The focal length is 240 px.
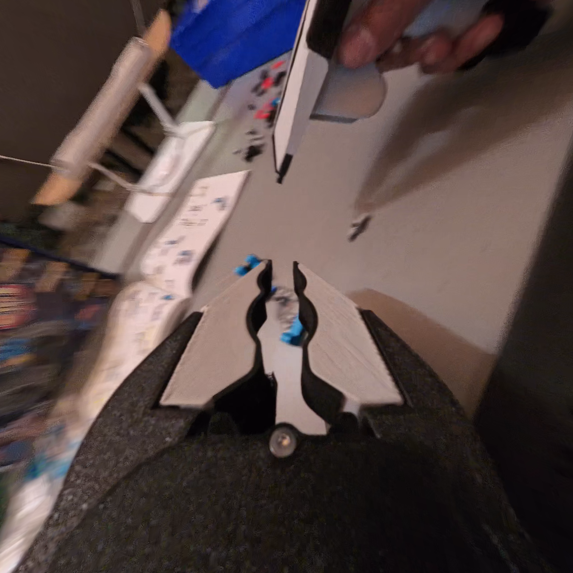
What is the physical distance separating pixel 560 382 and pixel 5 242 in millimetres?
519

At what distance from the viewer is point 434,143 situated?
184mm

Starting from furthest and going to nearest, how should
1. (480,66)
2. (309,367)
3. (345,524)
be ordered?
(480,66), (309,367), (345,524)

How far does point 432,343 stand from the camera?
14.1cm

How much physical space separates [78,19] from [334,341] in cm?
50.1

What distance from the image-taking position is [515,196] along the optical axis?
0.143 m

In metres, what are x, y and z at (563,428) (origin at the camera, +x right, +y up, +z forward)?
(0.106, -0.054, 0.092)

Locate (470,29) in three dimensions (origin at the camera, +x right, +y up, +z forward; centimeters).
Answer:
(10.8, 15.0, 14.1)

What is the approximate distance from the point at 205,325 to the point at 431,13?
0.690 ft

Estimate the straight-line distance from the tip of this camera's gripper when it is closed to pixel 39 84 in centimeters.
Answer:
42.1

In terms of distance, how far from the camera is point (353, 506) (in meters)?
0.043

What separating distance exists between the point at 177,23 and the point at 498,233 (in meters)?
0.647

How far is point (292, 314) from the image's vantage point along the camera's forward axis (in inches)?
7.89

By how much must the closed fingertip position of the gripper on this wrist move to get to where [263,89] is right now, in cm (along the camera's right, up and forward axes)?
(-3.6, 29.1, 22.1)

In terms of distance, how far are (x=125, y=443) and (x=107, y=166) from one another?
4122mm

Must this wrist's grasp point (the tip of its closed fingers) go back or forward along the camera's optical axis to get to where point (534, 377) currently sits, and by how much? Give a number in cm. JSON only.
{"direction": "back", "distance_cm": 5.0}

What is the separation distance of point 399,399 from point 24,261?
1.522 ft

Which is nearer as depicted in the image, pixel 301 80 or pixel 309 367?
pixel 309 367

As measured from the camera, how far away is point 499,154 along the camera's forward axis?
156 millimetres

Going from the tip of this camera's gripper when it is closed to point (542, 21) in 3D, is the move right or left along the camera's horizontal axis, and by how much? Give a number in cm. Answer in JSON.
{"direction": "right", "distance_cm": 14.8}

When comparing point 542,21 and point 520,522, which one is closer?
point 520,522

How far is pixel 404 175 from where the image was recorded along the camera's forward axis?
189mm

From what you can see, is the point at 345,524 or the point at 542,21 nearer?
the point at 345,524

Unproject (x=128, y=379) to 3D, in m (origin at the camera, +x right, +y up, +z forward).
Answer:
(-0.045, -0.027, 0.069)

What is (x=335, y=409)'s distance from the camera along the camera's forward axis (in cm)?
7.0

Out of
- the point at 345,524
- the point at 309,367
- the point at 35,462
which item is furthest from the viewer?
the point at 35,462

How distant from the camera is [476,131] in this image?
0.555 feet
